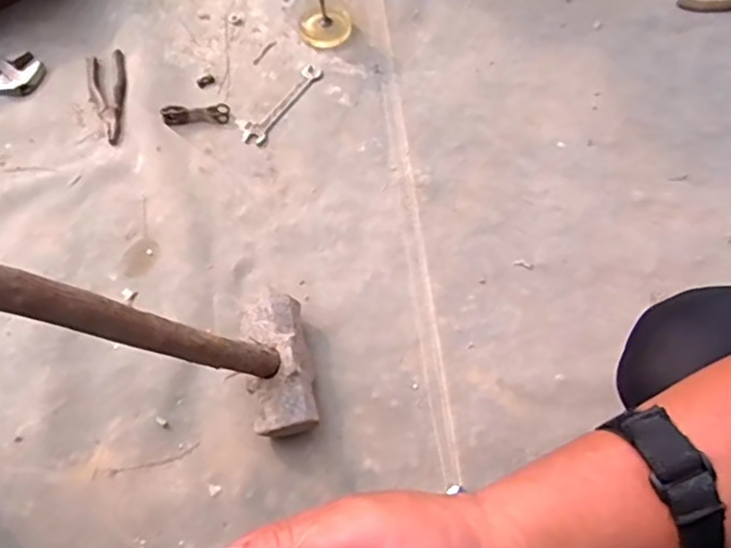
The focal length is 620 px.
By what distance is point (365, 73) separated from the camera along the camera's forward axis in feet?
3.094

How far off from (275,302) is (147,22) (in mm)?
575

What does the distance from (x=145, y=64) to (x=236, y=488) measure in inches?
24.72

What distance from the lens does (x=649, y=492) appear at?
0.265m

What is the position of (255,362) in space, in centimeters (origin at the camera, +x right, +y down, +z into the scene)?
(-10.6, 8.7, 61.8)

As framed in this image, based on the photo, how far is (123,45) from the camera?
0.969 metres

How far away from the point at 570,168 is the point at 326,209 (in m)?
0.329

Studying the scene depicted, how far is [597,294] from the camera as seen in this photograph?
2.418 ft

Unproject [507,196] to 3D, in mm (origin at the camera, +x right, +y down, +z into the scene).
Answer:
(189, -102, 813)

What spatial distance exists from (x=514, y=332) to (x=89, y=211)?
574 mm

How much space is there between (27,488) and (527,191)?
67.6 centimetres

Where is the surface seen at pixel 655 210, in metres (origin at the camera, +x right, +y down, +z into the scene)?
(0.374, -0.081, 0.779)

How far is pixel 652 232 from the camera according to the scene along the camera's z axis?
0.769m

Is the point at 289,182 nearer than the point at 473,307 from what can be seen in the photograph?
No

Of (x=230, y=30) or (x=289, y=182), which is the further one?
(x=230, y=30)

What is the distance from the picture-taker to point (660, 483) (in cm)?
26.4

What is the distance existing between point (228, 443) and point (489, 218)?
1.373 feet

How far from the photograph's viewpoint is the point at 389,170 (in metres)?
0.858

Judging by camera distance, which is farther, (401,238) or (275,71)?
(275,71)

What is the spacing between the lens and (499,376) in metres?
0.706

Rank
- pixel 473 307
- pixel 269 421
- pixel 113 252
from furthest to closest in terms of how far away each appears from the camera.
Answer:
pixel 113 252, pixel 473 307, pixel 269 421

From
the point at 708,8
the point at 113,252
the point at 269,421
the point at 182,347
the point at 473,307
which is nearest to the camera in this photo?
the point at 182,347

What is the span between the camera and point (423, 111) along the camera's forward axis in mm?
891
